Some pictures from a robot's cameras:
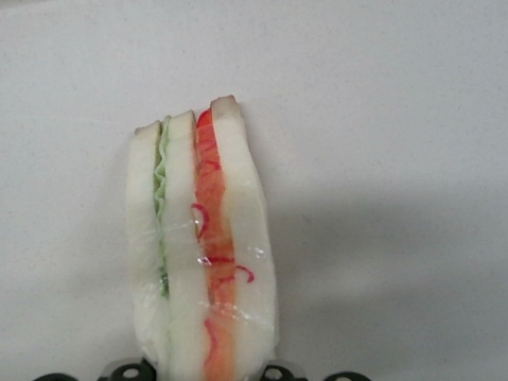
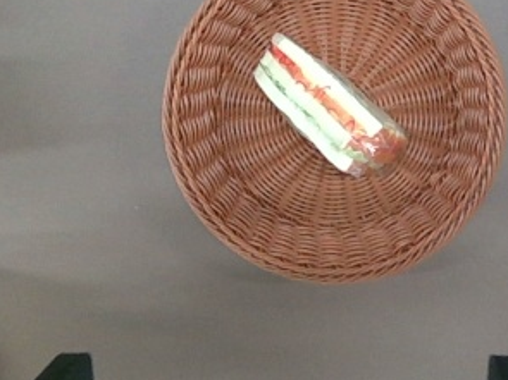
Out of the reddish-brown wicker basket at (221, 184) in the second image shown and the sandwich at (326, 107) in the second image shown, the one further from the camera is the reddish-brown wicker basket.
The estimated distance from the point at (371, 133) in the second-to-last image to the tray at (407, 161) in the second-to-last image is 2.2 cm.
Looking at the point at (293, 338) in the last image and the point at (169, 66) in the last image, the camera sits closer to the point at (169, 66) in the last image.
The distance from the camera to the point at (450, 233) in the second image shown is 56.9 cm.
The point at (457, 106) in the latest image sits 58.2 cm from the camera.
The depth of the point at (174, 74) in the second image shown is 57.3 cm.
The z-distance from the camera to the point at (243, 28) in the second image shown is 59.4 cm.
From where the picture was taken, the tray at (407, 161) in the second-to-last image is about 19.6 cm away.
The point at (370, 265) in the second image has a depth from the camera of 59.4 cm.
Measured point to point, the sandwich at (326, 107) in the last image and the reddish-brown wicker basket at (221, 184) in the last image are 14.6 cm apart.
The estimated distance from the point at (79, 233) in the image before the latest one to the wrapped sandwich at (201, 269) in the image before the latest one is 9.0 cm.
